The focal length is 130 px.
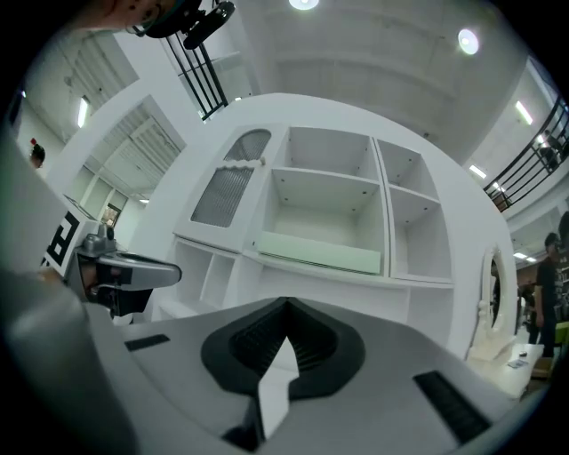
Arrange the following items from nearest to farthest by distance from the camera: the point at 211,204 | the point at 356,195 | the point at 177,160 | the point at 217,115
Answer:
the point at 211,204 → the point at 356,195 → the point at 177,160 → the point at 217,115

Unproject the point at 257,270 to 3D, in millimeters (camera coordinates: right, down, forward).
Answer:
(-111, 158, 490)

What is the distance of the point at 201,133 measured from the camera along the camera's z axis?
4.238 feet

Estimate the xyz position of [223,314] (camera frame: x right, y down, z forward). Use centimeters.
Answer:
(-3.8, 5.2, 6.9)

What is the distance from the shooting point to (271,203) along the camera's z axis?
0.53m

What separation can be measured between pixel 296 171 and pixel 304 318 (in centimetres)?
45.3

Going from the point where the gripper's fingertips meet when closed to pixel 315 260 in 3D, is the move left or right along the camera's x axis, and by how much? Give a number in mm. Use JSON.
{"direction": "right", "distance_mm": 77}

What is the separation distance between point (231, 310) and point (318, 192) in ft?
1.70

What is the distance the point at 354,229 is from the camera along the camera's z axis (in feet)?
1.93

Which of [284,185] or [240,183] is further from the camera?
[284,185]

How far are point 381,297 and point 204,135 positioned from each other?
2.12 meters

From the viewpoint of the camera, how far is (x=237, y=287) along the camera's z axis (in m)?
0.35

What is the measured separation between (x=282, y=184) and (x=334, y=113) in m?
1.24

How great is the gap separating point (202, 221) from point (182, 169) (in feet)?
3.58

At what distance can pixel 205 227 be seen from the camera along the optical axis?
0.38 meters

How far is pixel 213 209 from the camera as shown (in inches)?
16.33

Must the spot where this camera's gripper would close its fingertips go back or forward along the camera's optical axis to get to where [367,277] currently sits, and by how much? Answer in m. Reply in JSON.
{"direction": "forward", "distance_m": 0.194}

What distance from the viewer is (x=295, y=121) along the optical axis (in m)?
1.03

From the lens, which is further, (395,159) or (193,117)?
(193,117)

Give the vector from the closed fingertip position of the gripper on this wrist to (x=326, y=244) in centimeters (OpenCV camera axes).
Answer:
(10.9, -1.3, 22.3)

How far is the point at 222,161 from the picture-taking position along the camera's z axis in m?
0.50

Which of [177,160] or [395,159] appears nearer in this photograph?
[395,159]

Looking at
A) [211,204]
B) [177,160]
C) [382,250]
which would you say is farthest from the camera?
[177,160]

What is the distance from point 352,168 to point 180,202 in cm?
118.9

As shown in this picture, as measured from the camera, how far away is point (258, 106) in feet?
4.44

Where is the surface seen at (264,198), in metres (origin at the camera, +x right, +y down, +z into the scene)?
(-0.076, -0.105, 0.450)

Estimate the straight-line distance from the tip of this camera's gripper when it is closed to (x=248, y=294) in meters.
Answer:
0.39
